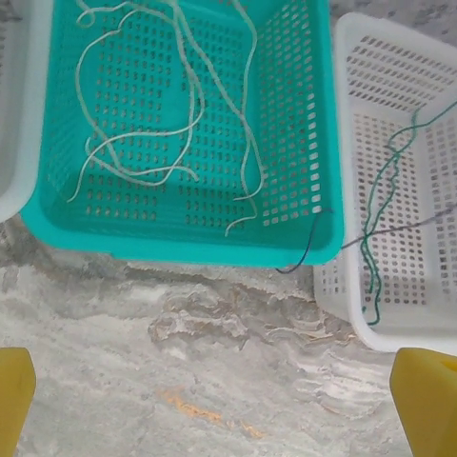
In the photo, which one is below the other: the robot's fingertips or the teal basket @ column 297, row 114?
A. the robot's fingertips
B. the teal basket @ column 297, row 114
A. the robot's fingertips
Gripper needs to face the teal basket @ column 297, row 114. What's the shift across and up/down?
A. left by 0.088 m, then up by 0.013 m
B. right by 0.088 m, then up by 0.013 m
B. right by 0.088 m, then up by 0.013 m
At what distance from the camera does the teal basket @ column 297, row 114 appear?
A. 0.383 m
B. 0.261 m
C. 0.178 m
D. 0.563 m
A. 0.383 m
